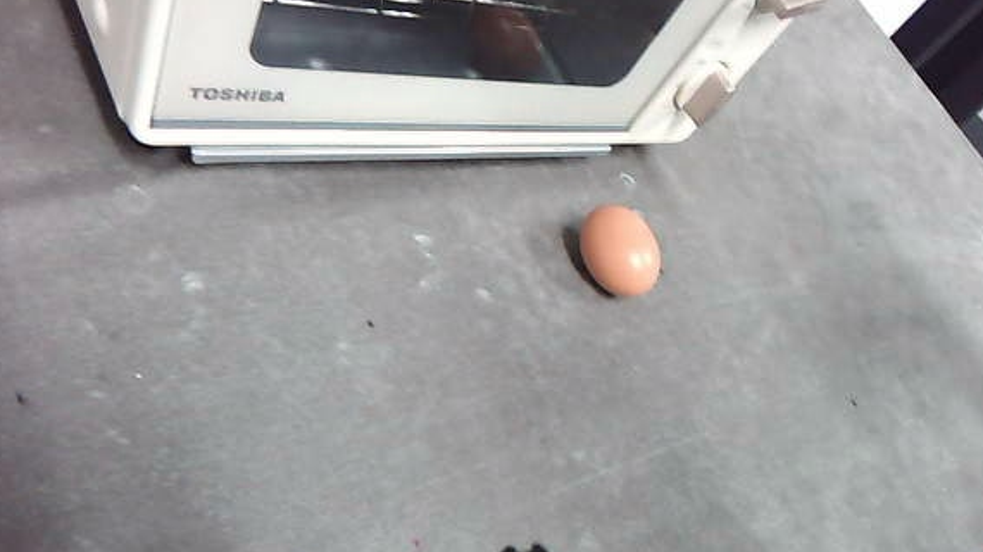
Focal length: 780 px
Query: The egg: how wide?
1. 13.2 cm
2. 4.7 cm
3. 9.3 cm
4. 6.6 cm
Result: 2
